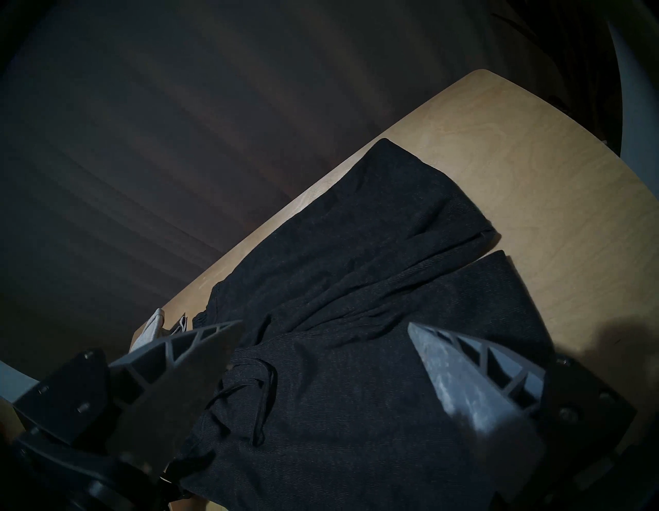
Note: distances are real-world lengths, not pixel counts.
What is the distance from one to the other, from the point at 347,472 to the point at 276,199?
1.01 m

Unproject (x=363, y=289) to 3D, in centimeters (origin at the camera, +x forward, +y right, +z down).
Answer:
(25.7, 3.9, 3.7)

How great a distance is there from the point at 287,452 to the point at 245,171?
946 millimetres

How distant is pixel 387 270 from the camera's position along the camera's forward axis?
252 mm

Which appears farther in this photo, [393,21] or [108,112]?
[108,112]

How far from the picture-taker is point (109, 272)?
48.34 inches

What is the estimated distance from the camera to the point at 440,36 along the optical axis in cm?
67.0

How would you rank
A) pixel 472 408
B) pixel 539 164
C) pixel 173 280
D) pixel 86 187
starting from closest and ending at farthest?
1. pixel 472 408
2. pixel 539 164
3. pixel 86 187
4. pixel 173 280

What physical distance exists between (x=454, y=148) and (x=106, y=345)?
2630 millimetres

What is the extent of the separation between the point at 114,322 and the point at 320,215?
1987 mm

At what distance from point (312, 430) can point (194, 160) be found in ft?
3.20

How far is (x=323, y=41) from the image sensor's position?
2.194 feet

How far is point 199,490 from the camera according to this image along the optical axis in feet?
0.81

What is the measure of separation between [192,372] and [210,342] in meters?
0.01

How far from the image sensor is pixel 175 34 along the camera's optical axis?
1.920 feet

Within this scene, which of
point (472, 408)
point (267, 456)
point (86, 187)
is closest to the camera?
point (472, 408)

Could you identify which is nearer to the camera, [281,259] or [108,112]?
[281,259]

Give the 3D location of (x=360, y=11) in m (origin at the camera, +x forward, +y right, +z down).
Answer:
(0.611, 0.100, -0.704)

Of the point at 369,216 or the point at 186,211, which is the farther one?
the point at 186,211

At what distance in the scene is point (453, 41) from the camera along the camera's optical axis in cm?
68.0

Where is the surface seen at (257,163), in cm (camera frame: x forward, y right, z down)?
(94.8, -26.3, -35.1)

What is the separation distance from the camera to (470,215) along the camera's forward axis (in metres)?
0.23

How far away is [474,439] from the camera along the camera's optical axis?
6.1 centimetres
